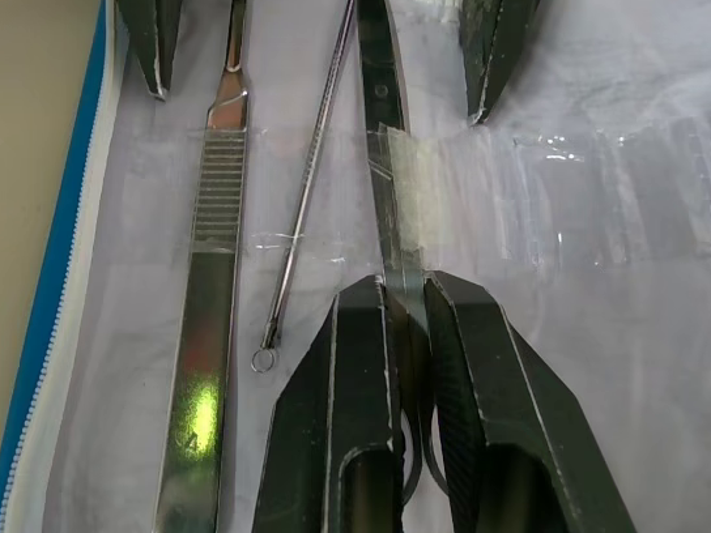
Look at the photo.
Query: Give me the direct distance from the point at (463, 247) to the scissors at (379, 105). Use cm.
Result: 3.9 cm
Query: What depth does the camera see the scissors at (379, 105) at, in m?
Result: 0.120 m
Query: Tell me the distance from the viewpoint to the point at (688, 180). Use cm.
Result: 11.4 cm
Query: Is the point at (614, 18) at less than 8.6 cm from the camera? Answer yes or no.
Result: no
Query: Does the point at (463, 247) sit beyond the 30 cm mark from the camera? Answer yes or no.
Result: no
